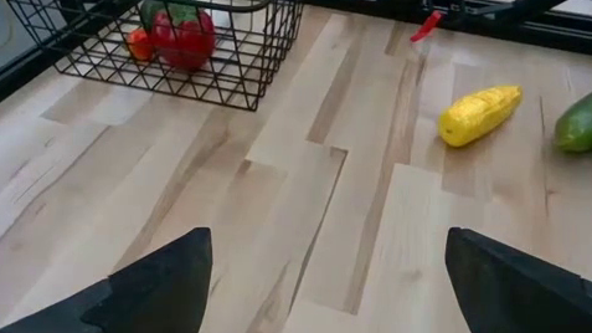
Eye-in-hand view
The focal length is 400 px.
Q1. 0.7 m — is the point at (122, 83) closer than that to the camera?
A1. yep

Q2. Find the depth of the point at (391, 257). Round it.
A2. about 0.30 m

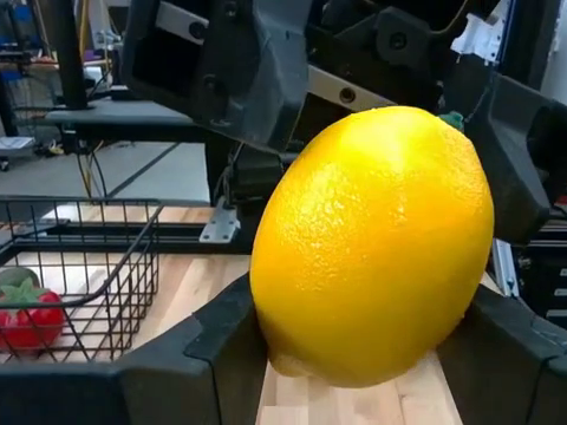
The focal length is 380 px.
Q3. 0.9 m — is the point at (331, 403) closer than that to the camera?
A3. yep

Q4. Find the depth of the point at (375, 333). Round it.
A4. about 0.07 m

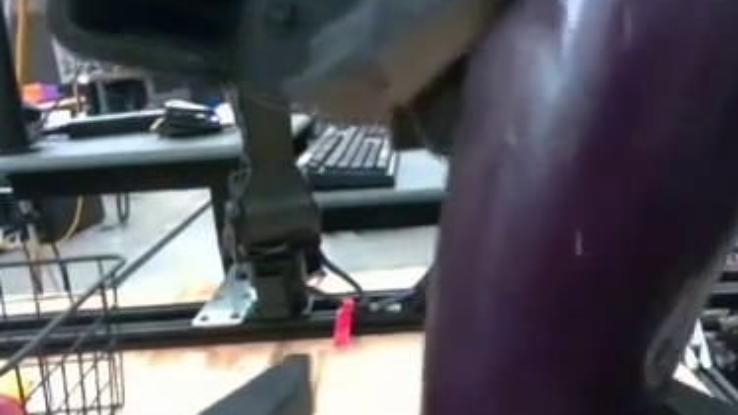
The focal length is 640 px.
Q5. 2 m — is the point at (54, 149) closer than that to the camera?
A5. yep

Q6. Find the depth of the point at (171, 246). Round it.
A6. about 3.64 m

